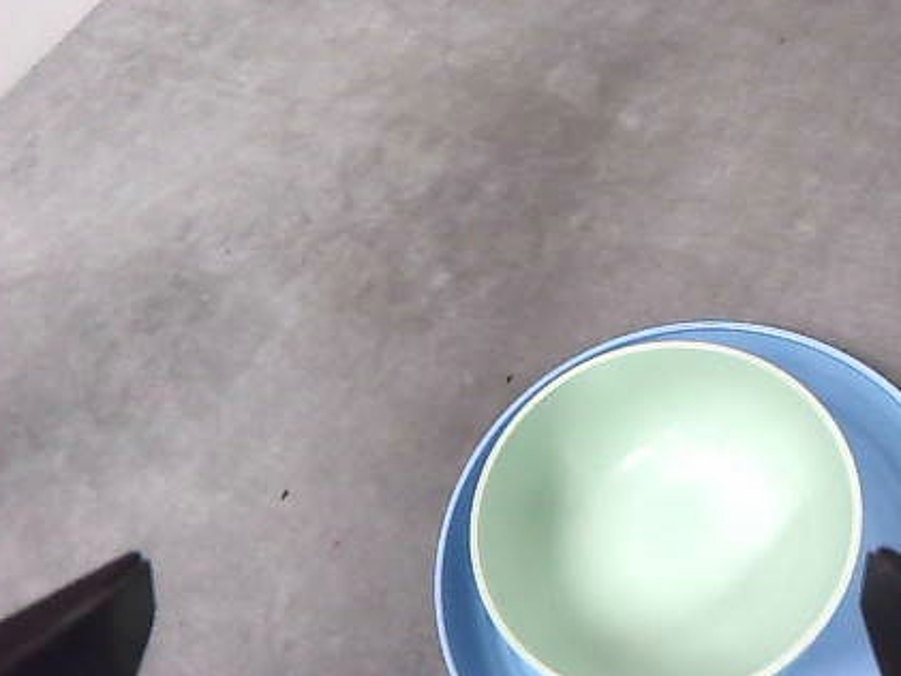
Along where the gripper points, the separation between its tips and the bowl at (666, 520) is 9.2 inches.
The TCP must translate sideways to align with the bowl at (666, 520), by 2.5 inches to the right.
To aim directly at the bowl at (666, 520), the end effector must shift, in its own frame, down.
